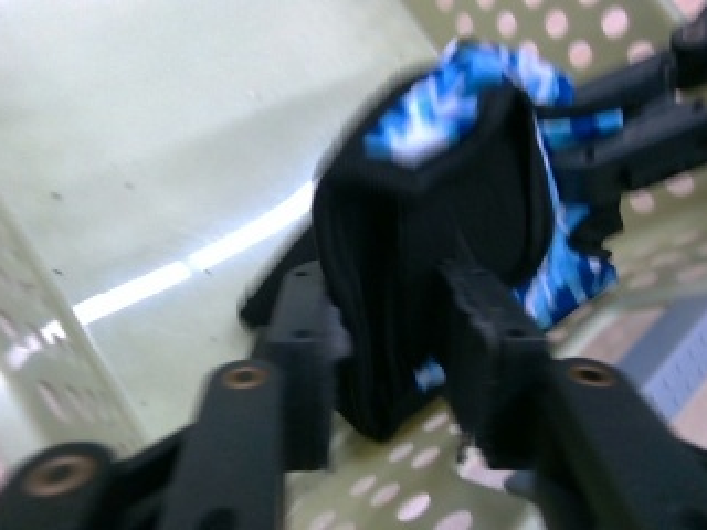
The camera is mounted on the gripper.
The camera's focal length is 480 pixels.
- How much extra depth does the spot at (32, 206) have over the spot at (482, 195)?
- 2.6 centimetres.
- From the camera, how far is the spot at (138, 493)?
- 6.1 centimetres.
- Distance from the spot at (32, 206) to the spot at (171, 102)?
- 6.1 centimetres.
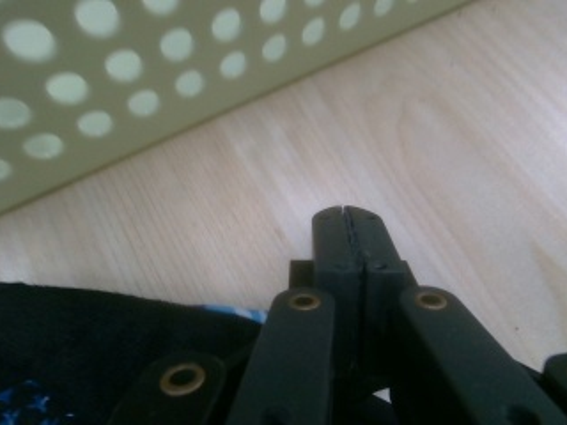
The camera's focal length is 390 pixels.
- How much extra depth does the spot at (128, 156) have over the spot at (349, 270)?
- 6.1 centimetres.
- From the camera, how far is the spot at (482, 301)?
- 11.6 centimetres.
- Distance from the spot at (482, 301) to the spot at (243, 69)?
- 10.7 centimetres.
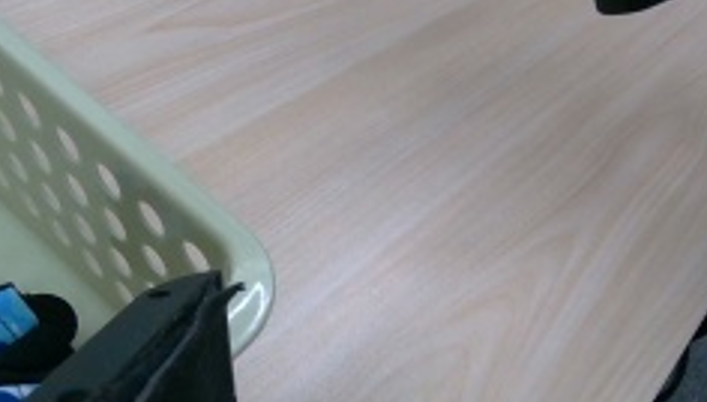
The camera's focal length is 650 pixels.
- How much extra depth does the spot at (618, 274) have over the spot at (73, 217)?
- 6.7 centimetres.
- From the camera, how far is the spot at (160, 262)?
- 16.3 centimetres.
- Distance from the spot at (354, 40) to the spot at (73, 217)?
- 18.0 centimetres.
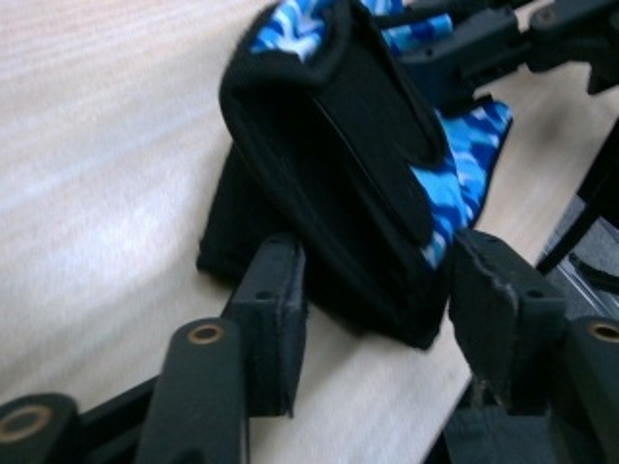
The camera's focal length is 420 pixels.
- From the camera, how far is the spot at (271, 165)?
- 8.6 centimetres.
- Distance from the spot at (542, 190) to the spot at (180, 215)?
- 15.1 centimetres.
